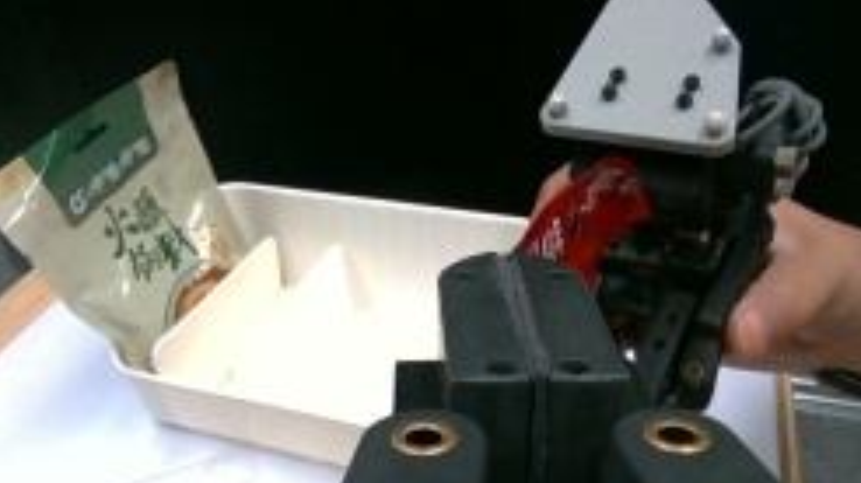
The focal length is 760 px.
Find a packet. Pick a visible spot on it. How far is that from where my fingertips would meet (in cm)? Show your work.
Where the fingertips would meet: at (488, 321), depth ≈ 10.8 cm
Packet: at (106, 204), depth ≈ 40.7 cm
Ahead = object depth - fingertip depth = 40.7 - 10.8 = 29.9 cm
Right of the fingertips ≈ -19.2 cm
Down from the fingertips ≈ -7.6 cm
Distance = sqrt(ahead^2 + right^2 + down^2) = sqrt(29.9^2 + (-19.2)^2 + (-7.6)^2) = 36.3 cm
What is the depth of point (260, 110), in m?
0.860
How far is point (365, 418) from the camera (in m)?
0.450
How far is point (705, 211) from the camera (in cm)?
23.3
